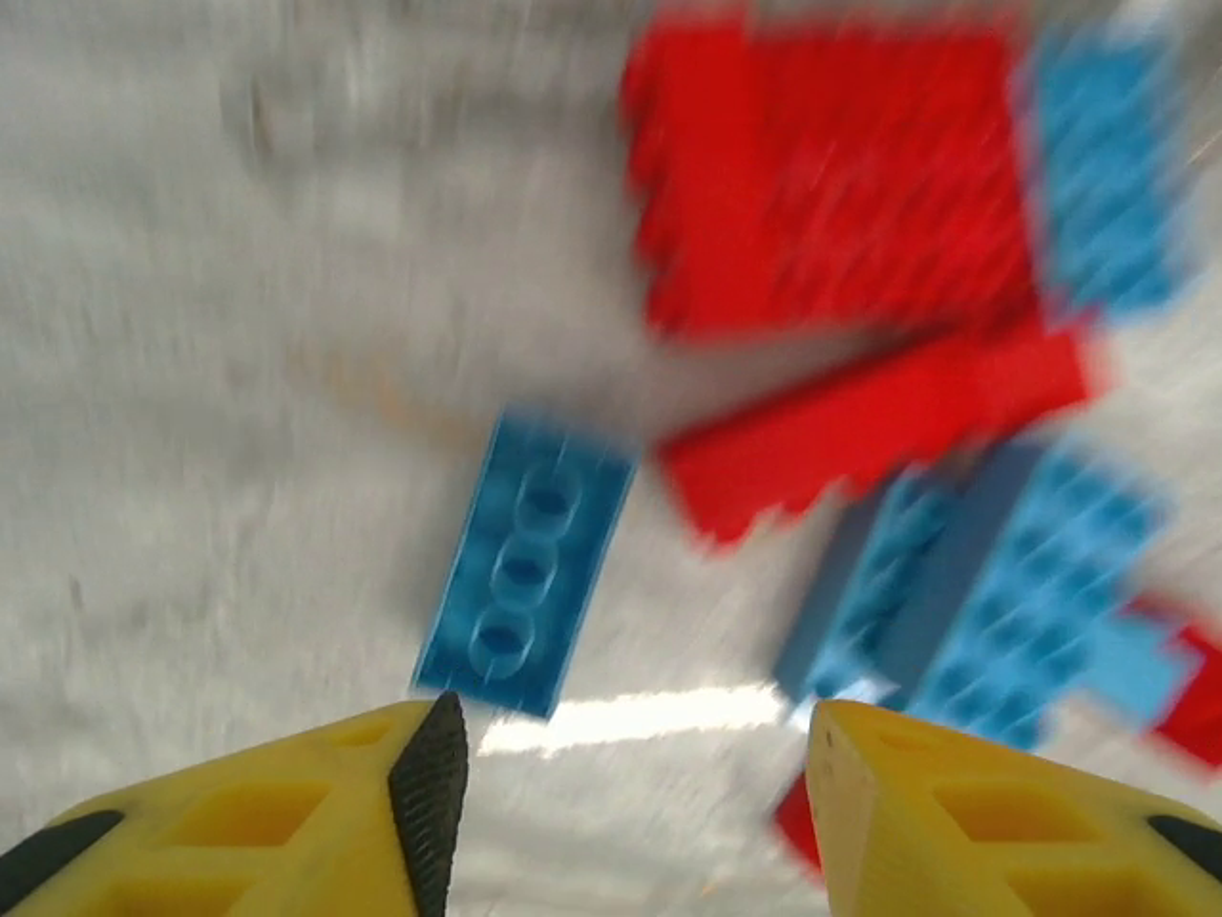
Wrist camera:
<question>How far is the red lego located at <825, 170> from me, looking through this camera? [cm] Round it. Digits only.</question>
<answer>16</answer>
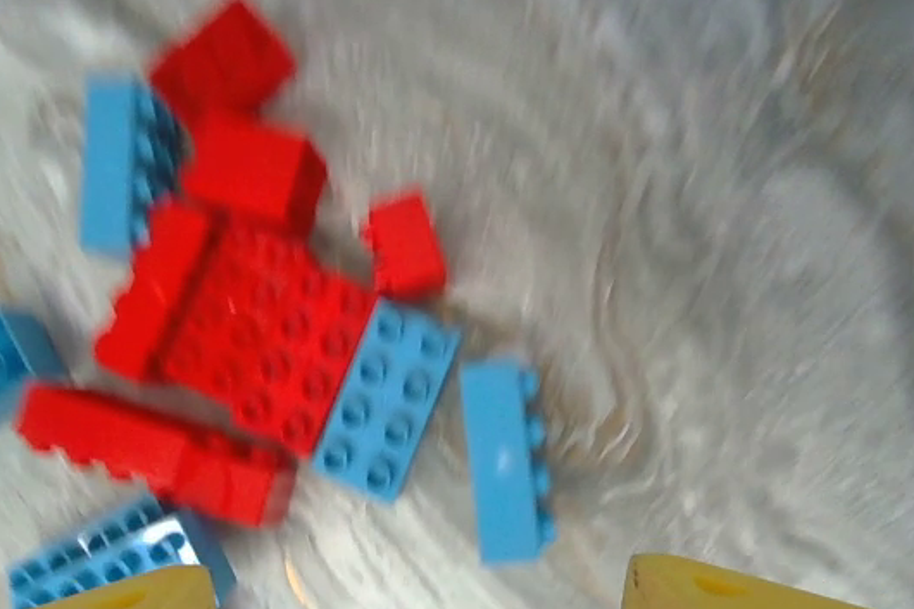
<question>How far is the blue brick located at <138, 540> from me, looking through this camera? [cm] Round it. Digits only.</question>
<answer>21</answer>
